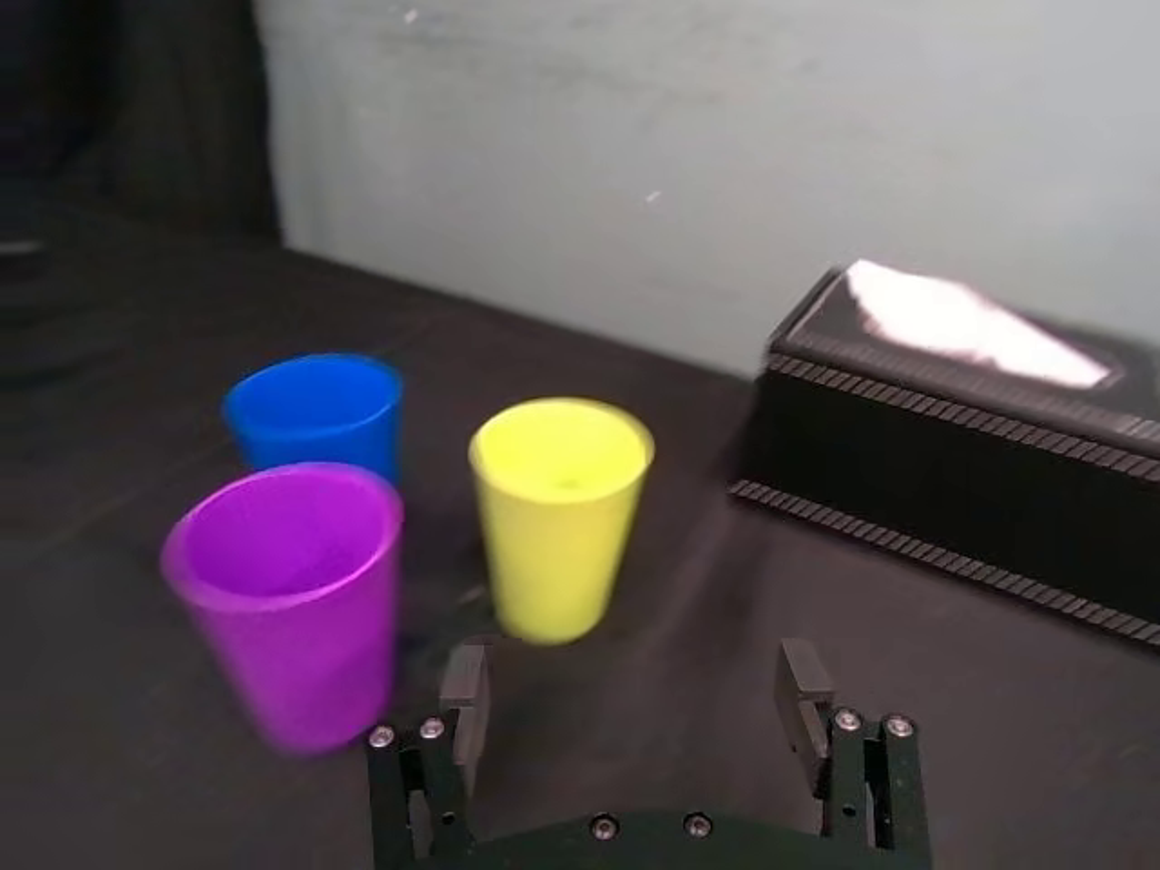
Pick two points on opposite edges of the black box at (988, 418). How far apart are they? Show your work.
Physical size: about 12.5 cm
Endpoints: (939, 567), (1023, 316)
Size in pixels = sqrt((1023 - 939)^2 + (567 - 316)^2) = 265 px
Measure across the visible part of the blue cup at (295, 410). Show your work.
Physical size: about 6.5 cm
Endpoints: (225, 404), (395, 420)
Size in pixels = sqrt((395 - 225)^2 + (420 - 404)^2) = 171 px
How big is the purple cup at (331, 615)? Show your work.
Physical size: about 9.1 cm
Endpoints: (245, 478), (385, 702)
Size in pixels = sqrt((385 - 245)^2 + (702 - 478)^2) = 264 px
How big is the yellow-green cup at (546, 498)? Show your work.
Physical size: about 9.9 cm
Endpoints: (507, 630), (577, 399)
Size in pixels = sqrt((577 - 507)^2 + (630 - 399)^2) = 241 px
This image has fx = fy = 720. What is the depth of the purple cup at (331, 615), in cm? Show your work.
Depth = focal length * physical size / size in pixels = 720 * 9.1 / 264 = 24.8 cm
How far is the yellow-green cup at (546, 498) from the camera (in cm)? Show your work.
Depth = focal length * physical size / size in pixels = 720 * 9.9 / 241 = 29.6 cm
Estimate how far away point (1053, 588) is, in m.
0.314
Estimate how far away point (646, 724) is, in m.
0.263
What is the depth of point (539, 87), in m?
0.751
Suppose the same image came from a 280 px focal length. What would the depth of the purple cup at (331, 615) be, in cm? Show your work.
Depth = focal length * physical size / size in pixels = 280 * 9.1 / 264 = 9.7 cm
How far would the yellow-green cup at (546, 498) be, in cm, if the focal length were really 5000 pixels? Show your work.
Depth = focal length * physical size / size in pixels = 5000 * 9.9 / 241 = 205.4 cm
